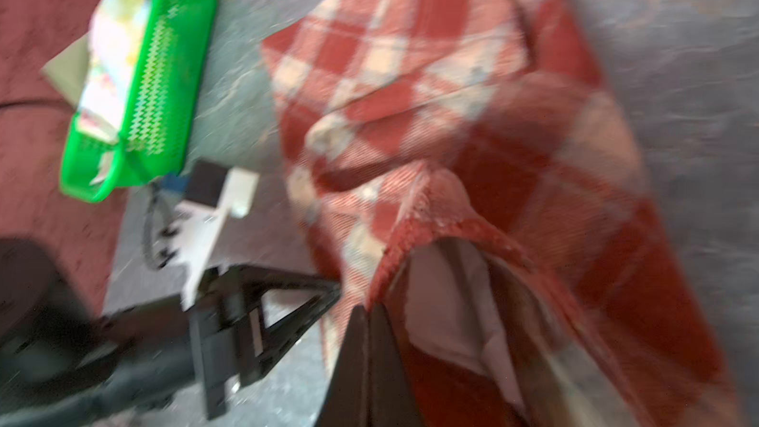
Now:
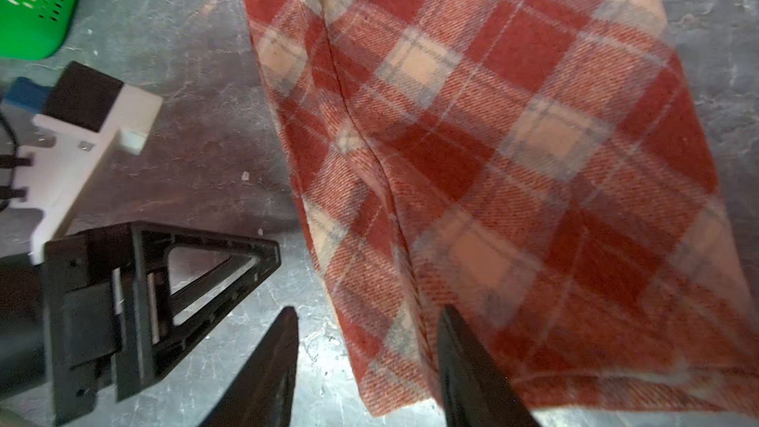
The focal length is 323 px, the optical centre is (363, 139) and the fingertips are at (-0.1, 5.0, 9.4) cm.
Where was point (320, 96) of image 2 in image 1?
[329, 227]
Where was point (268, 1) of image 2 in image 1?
[295, 139]
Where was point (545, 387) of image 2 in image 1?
out of view
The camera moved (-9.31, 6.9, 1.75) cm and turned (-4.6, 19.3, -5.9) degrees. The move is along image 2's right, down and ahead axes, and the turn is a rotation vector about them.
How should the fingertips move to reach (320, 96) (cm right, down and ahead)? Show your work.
Same point in image 1: (329, 227)
Lens distortion: small
With the camera's turn undone = (329, 227) rotated by (4.6, -19.3, 5.9) degrees = (204, 197)
Shift in x = 204 - 320 = -116 px
Pixels from centre = 204 - 363 = -159 px
Depth = (focal length × move right - pixels from centre × move ahead) / shift = (323 × (-9.31) - (-159) × 1.75) / (-116) = (-3007.13 - (-278.25)) / (-116) = -2728.88 / (-116) = 23.5 cm
Right of the camera ≈ -3.1 cm
Down from the camera ≈ -2.9 cm
Offset = (right, down, depth) - fingertips = (-3.1, -2.9, 23.5) - (-0.1, 5.0, 9.4) = (-3.0, -7.9, 14.1) cm
Between the fingers? no
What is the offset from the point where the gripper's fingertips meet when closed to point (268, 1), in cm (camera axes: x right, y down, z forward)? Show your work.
Same point in image 1: (295, 139)
Lens distortion: small
With the camera's turn undone = (295, 139) rotated by (4.6, -19.3, 5.9) degrees = (169, 97)
Shift in x = 169 - 268 = -99 px
Pixels from centre = 169 - 363 = -194 px
Depth = (focal length × move right - pixels from centre × move ahead) / shift = (323 × (-9.31) - (-194) × 1.75) / (-99) = (-3007.13 - (-339.5)) / (-99) = -2667.63 / (-99) = 26.9 cm
Right of the camera ≈ -7.9 cm
Down from the camera ≈ -10.9 cm
Offset = (right, down, depth) - fingertips = (-7.9, -10.9, 26.9) - (-0.1, 5.0, 9.4) = (-7.8, -15.9, 17.5) cm
Between the fingers? no
